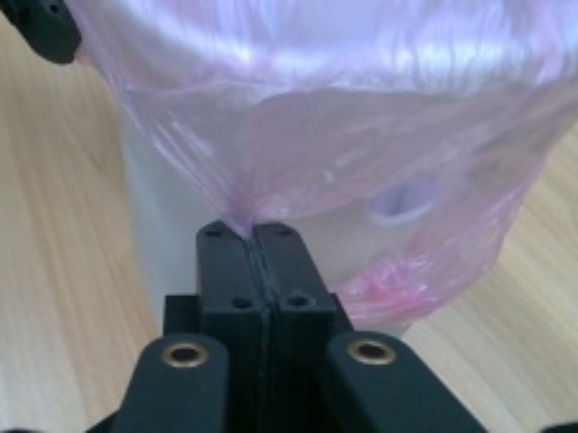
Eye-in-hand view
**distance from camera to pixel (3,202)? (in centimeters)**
~26.0 centimetres

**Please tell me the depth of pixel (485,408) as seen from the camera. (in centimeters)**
~23.7 centimetres

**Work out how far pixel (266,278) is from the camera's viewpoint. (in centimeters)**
~9.0 centimetres

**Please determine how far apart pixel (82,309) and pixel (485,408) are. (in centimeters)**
~17.1 centimetres

